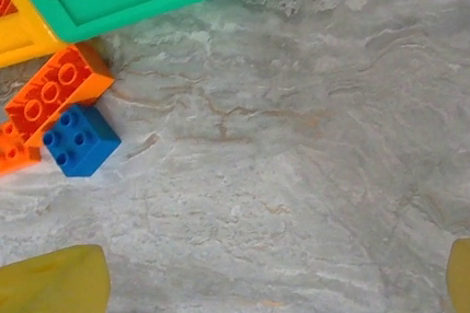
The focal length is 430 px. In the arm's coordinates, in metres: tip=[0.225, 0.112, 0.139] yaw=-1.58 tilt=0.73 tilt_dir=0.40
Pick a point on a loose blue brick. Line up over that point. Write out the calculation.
Loose blue brick: at (81, 139)
Spot straight below the gripper: (363, 223)
Offset right in the picture ≈ -0.155 m
Offset up in the picture ≈ 0.048 m
Picture right, in the arm's axes = (cos(yaw), sin(yaw)) = (cos(-1.58), sin(-1.58)) = (-0.009, -1.000)
Picture up, in the arm's axes = (-sin(yaw), cos(yaw)) = (1.000, -0.009)
Move = offset right × picture right + offset up × picture up = -0.155 × (-0.009, -1.000) + 0.048 × (1.000, -0.009) = (0.049, 0.155) m
Target = tip + move = (0.225, 0.112) + (0.049, 0.155) = (0.274, 0.267) m
Length of the move = √(0.049² + 0.155²) = 0.163 m
Lined up to begin with (within 0.02 m)? 0.163 ≥ 0.02, so no
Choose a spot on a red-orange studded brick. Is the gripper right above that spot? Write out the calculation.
Red-orange studded brick: at (58, 91)
Spot straight below the gripper: (363, 223)
Offset right in the picture ≈ -0.172 m
Offset up in the picture ≈ 0.077 m
Picture right, in the arm's axes = (cos(yaw), sin(yaw)) = (cos(-1.58), sin(-1.58)) = (-0.009, -1.000)
Picture up, in the arm's axes = (-sin(yaw), cos(yaw)) = (1.000, -0.009)
Move = offset right × picture right + offset up × picture up = -0.172 × (-0.009, -1.000) + 0.077 × (1.000, -0.009) = (0.079, 0.171) m
Target = tip + move = (0.225, 0.112) + (0.079, 0.171) = (0.304, 0.283) m
Length of the move = √(0.079² + 0.171²) = 0.188 m
Lined up (within 0.02 m)? 0.188 ≥ 0.02, so no
